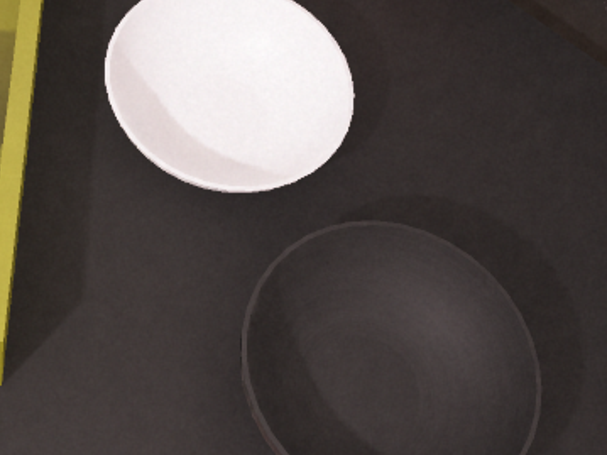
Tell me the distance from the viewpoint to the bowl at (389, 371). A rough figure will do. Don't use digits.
seventy-one centimetres
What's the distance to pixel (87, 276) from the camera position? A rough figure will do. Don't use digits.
sixty-nine centimetres
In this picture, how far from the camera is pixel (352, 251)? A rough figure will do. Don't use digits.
seventy centimetres
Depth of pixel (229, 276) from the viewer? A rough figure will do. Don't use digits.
seventy-one centimetres
